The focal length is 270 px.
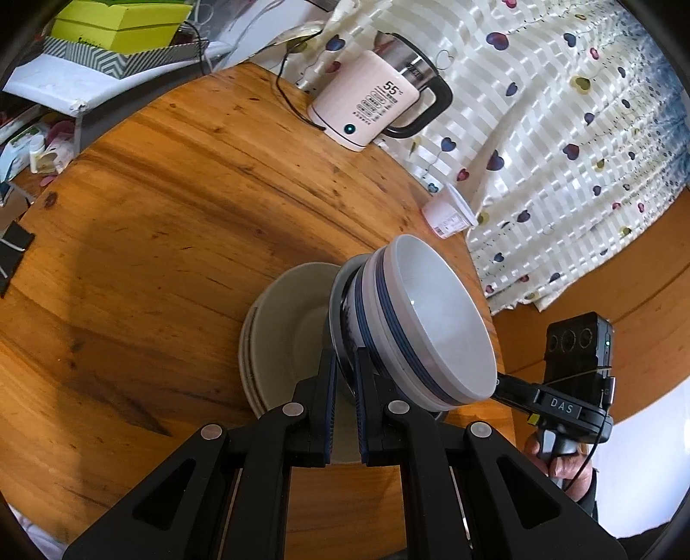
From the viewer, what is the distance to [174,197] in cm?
17.5

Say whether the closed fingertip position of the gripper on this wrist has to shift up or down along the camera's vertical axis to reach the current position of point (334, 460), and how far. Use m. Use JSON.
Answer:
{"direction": "down", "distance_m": 0.069}

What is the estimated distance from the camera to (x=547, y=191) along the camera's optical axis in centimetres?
62.0

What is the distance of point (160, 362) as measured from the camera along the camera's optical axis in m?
0.125

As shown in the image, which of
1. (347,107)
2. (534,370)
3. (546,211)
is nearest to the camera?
(347,107)

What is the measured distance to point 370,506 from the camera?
0.536 ft

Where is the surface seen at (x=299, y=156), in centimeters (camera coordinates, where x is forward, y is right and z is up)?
(32.5, -5.8, 18.0)

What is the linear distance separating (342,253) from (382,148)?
0.472 meters

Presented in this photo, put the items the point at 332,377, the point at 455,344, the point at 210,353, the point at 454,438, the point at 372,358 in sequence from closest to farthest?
the point at 454,438, the point at 332,377, the point at 372,358, the point at 210,353, the point at 455,344

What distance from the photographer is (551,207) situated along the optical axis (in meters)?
0.759

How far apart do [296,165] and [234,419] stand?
0.966ft

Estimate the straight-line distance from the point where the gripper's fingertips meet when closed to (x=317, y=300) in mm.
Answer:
72

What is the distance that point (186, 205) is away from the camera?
180 mm

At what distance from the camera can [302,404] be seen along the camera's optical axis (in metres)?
0.086

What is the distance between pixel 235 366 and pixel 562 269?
1.216 metres

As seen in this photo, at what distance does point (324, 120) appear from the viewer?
1.345 ft

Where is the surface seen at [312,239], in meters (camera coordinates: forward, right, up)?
(0.265, -0.031, 0.050)

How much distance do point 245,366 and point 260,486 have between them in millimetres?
101

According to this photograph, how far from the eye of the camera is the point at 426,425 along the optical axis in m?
0.070

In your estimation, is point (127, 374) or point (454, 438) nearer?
point (454, 438)

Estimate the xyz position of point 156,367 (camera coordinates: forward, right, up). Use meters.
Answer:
(0.122, -0.109, -0.046)

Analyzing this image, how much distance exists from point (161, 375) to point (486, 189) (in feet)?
2.646

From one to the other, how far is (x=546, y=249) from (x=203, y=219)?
115.8cm

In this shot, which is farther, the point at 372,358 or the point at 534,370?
the point at 534,370

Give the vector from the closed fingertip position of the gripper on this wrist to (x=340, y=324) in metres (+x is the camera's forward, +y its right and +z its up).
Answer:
(0.002, -0.001, 0.017)

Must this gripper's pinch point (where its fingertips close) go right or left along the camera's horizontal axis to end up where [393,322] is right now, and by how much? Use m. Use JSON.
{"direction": "right", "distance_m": 0.022}
